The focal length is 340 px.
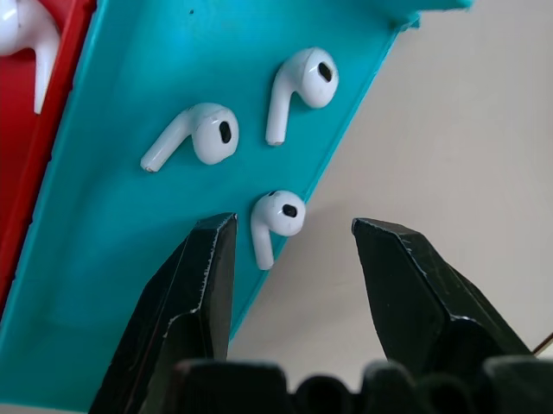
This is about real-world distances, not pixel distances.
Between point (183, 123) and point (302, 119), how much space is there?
0.038 m

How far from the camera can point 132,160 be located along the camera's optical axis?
9.6cm

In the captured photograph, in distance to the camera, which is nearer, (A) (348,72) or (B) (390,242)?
(B) (390,242)

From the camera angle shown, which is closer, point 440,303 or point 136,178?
point 440,303

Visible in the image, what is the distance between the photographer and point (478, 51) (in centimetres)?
11.5

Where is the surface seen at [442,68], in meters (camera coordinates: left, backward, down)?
(-0.058, -0.114, -0.047)

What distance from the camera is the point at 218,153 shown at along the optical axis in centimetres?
9.1

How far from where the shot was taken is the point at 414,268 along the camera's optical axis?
0.227 feet

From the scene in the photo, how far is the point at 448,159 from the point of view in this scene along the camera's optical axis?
12.8cm

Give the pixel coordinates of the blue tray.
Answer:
(104, 285)

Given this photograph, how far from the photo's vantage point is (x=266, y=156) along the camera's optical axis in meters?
0.109

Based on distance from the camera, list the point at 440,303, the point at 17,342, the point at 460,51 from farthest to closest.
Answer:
the point at 460,51 > the point at 17,342 > the point at 440,303

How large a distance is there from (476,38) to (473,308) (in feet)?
0.314

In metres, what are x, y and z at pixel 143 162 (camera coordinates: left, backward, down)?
(0.036, -0.095, -0.012)

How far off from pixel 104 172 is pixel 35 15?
3.9 cm

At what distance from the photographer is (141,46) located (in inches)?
3.50

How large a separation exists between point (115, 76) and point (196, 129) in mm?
23

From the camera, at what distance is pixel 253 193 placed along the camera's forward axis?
0.112 metres
